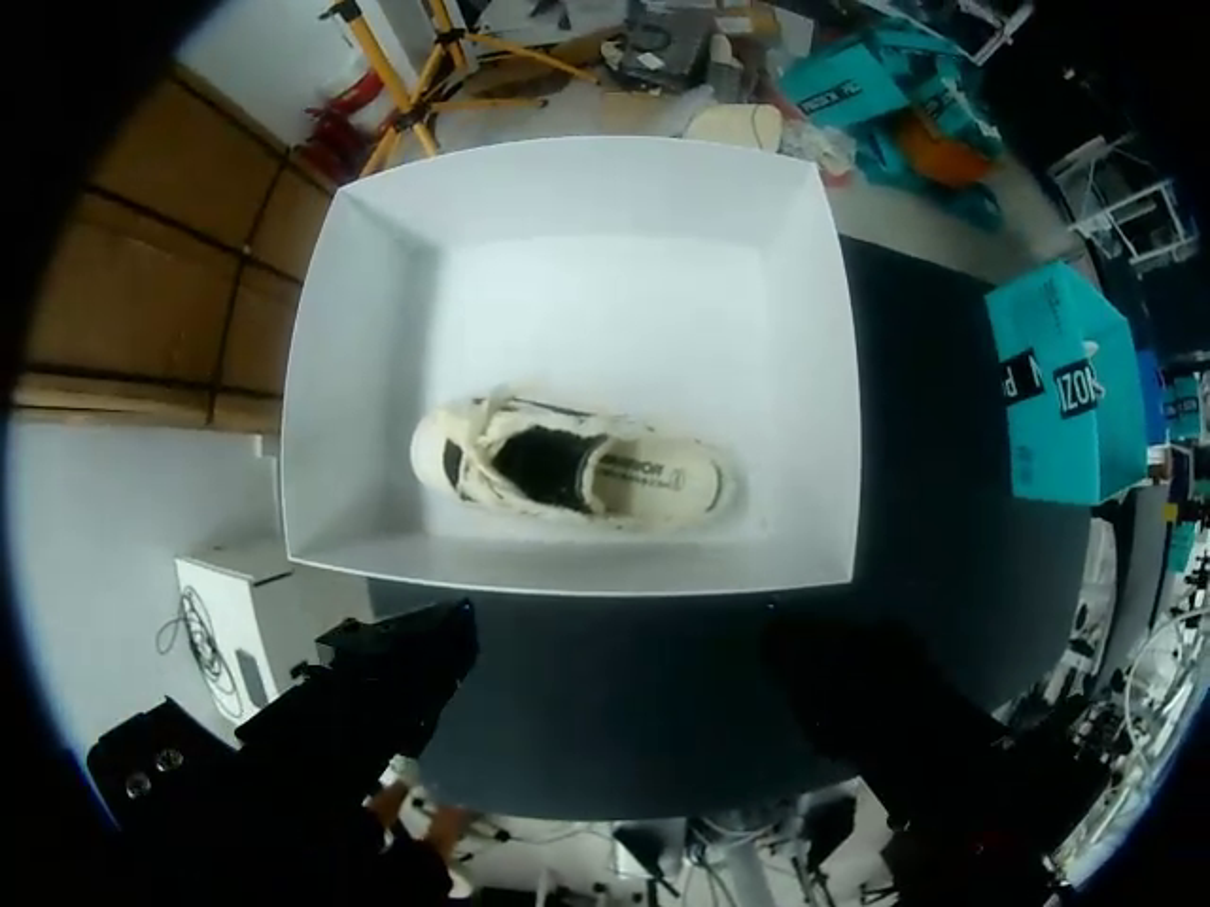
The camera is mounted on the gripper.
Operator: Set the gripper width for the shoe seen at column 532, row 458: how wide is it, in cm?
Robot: Looks like 7.1 centimetres.
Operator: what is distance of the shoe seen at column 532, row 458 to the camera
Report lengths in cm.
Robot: Depth: 27.4 centimetres.
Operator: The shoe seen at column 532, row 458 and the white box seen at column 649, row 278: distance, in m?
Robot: Straight line: 0.204 metres.
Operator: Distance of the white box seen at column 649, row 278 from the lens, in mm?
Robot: 343 millimetres or so.
